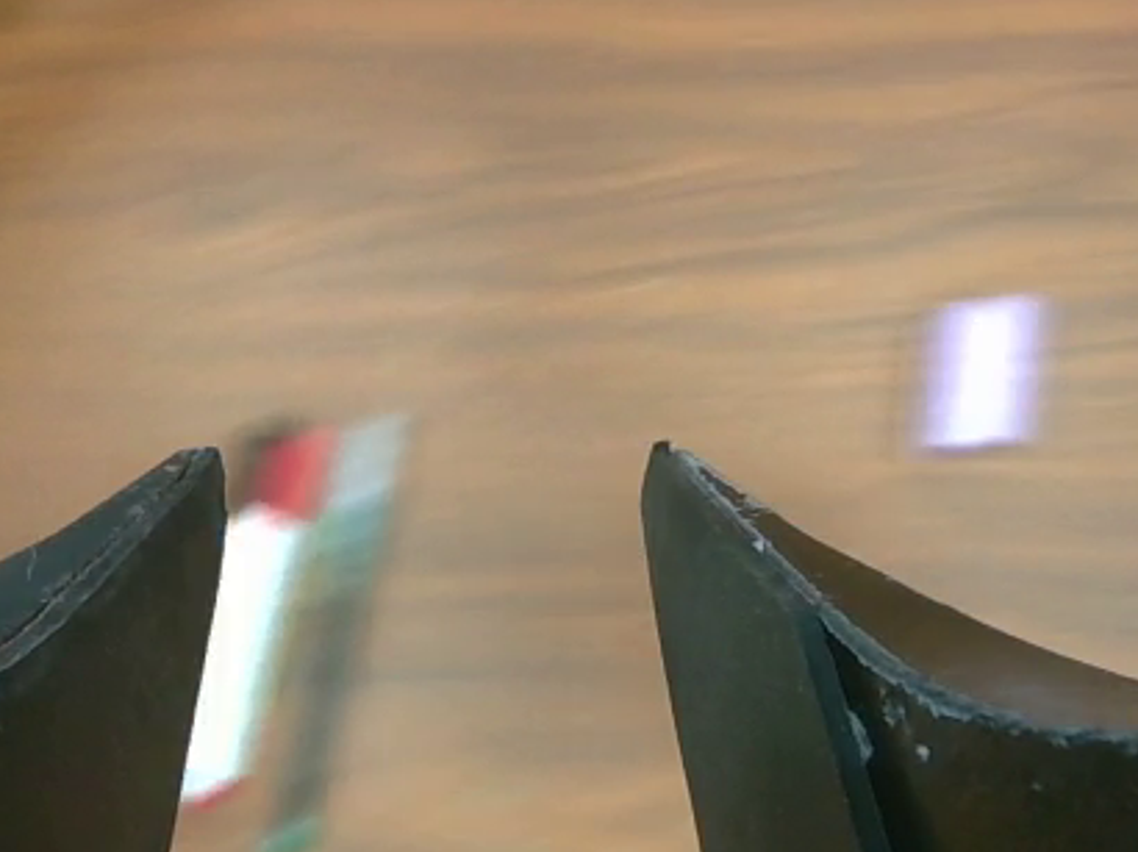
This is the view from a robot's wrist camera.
How far from the camera would you say the small lilac pen cap is? In m, please.
0.304 meters
With the gripper opened to 0.02 meters, will the small lilac pen cap fit between the fingers? Answer yes or no.
No
